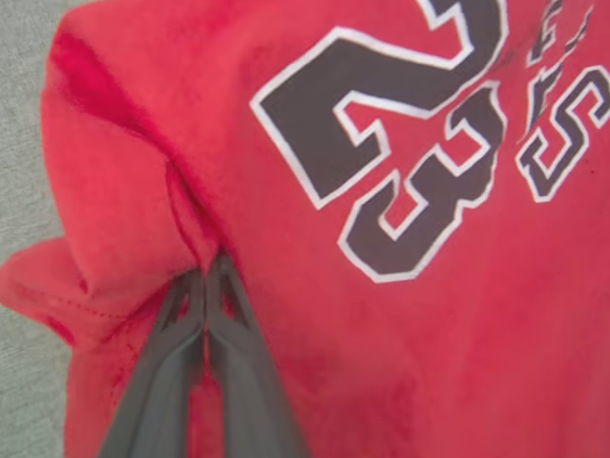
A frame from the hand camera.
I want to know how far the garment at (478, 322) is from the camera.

about 166 mm

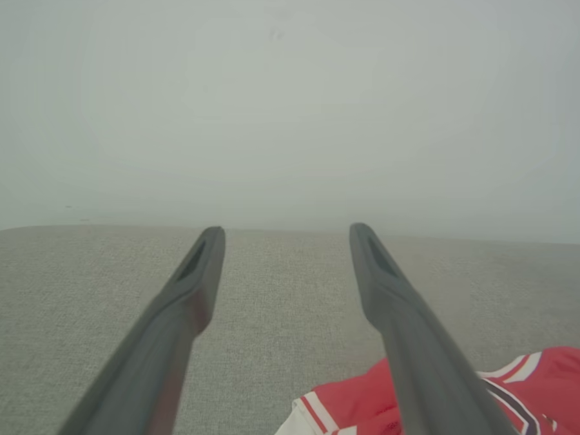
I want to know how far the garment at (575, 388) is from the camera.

about 211 mm

